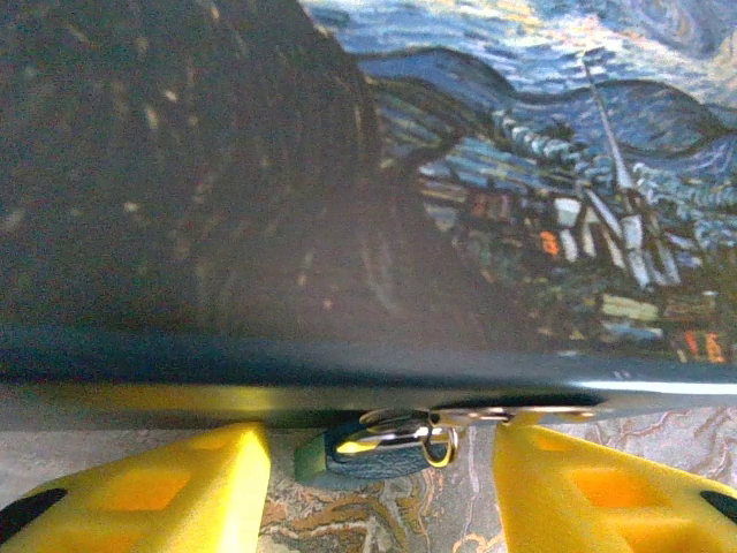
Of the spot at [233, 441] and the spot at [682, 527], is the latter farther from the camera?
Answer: no
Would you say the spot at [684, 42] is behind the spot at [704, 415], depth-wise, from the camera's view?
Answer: no
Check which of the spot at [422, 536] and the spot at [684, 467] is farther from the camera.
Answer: the spot at [684, 467]
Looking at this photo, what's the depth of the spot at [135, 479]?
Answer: 2.8 inches
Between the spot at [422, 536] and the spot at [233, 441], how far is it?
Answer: 2.1 inches
